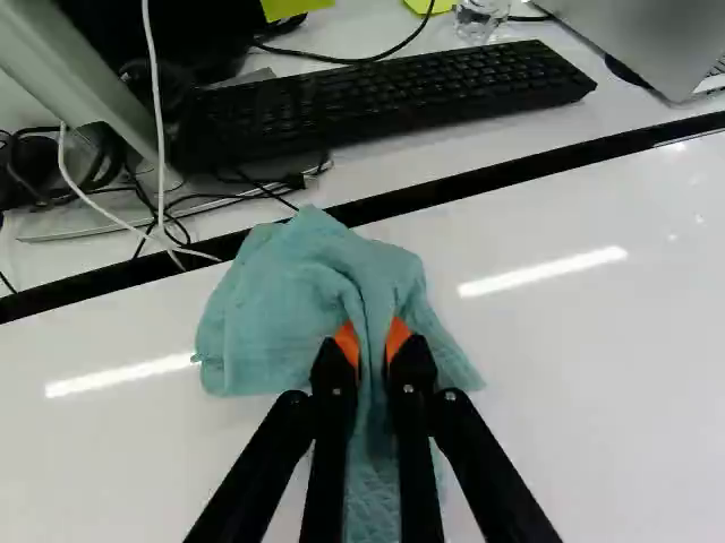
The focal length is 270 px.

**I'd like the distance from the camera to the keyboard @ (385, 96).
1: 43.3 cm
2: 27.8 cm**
2

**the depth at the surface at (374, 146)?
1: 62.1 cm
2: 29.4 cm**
2

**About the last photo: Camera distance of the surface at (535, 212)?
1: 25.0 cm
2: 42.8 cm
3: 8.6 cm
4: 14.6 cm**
1

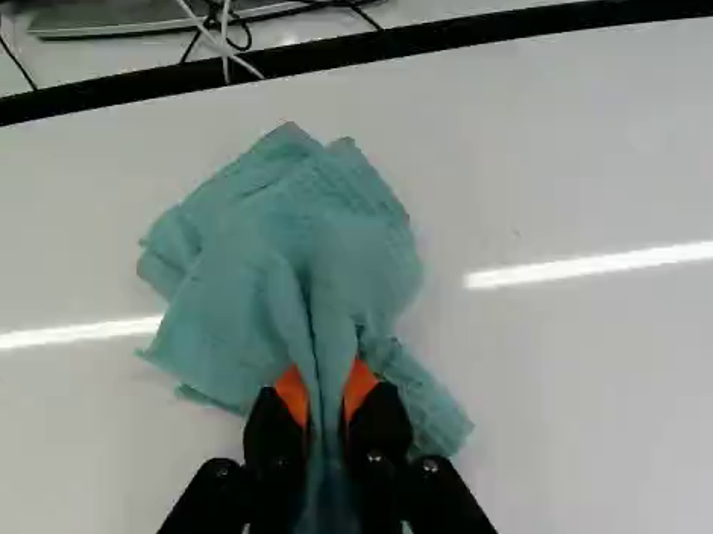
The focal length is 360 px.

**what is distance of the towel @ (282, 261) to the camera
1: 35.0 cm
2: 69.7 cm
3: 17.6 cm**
3

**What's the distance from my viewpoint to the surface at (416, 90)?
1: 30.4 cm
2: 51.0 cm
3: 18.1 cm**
1

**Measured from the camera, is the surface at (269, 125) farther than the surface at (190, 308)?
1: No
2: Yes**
2

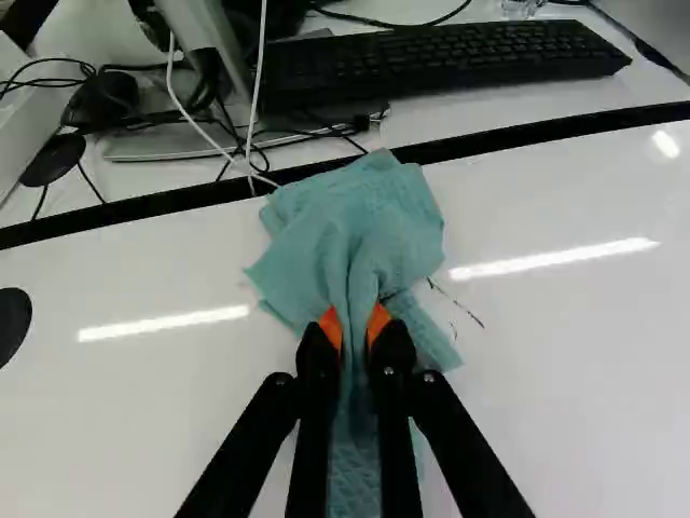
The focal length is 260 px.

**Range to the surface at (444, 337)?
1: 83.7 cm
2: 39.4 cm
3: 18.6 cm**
3

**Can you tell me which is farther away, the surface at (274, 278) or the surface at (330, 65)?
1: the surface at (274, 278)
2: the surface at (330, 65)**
2

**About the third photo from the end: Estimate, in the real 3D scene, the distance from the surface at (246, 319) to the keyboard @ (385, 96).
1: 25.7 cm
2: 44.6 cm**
1

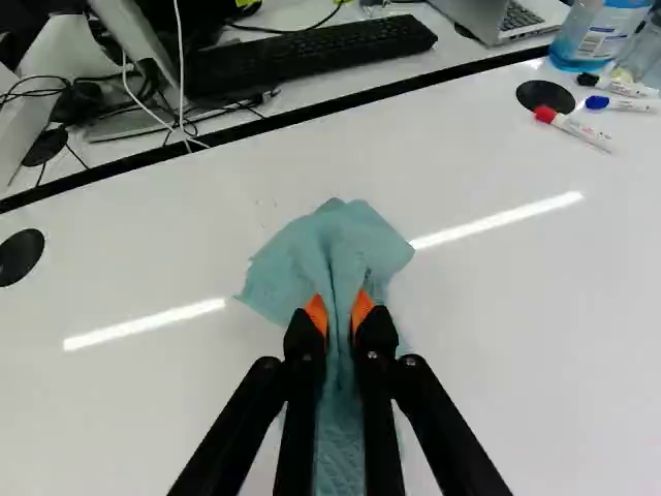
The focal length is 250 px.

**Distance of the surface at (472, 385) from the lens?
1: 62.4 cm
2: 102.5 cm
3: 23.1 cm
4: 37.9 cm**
3

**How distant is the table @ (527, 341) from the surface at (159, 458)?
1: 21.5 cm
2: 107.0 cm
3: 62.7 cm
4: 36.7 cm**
4

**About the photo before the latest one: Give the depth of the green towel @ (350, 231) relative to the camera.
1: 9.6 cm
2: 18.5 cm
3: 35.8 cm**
2

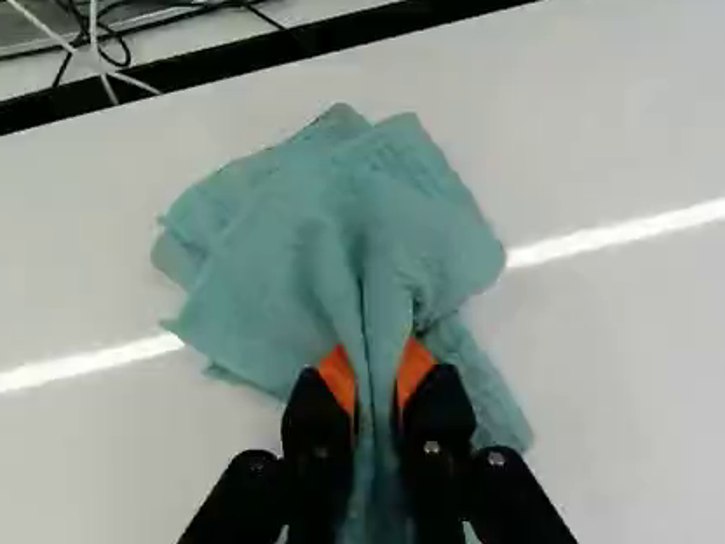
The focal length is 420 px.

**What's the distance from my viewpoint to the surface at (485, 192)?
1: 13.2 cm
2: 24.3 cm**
2

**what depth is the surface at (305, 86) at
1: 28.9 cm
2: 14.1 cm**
1

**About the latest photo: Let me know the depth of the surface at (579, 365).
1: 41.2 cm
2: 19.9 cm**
2

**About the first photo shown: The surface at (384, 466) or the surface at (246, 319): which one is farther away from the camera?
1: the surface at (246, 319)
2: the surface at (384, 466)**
1

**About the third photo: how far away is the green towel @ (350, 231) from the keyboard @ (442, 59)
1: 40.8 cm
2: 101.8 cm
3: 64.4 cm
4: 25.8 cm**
4

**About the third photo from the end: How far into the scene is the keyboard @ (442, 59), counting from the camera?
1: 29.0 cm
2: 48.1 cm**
1

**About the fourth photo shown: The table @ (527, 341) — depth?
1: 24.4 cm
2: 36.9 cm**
1

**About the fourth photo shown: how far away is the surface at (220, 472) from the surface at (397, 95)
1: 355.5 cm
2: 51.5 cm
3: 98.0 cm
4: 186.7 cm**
2

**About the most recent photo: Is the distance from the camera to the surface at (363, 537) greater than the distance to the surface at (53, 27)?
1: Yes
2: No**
2

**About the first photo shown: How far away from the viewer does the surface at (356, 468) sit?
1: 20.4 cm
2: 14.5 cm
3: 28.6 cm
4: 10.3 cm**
2

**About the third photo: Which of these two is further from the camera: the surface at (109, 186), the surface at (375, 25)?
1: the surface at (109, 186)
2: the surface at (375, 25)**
2

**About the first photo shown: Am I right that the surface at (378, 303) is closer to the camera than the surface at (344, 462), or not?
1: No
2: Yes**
1

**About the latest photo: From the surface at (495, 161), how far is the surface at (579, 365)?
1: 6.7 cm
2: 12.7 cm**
2

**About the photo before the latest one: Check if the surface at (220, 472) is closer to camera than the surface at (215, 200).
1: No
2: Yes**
2

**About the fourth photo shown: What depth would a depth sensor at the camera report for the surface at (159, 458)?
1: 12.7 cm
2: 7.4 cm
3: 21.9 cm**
3

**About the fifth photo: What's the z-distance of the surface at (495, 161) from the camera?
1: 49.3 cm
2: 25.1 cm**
2

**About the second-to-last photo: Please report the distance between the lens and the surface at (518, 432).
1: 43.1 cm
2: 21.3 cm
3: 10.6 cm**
2

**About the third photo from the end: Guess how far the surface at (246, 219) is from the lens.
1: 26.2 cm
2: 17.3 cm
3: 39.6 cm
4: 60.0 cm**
1

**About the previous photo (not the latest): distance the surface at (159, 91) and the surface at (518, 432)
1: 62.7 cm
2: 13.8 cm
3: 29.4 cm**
1

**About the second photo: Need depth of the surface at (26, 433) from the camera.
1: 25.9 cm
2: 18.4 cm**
2

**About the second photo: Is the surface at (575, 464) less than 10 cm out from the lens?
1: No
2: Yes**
1

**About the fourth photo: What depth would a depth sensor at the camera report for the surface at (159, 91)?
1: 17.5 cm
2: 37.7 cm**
2

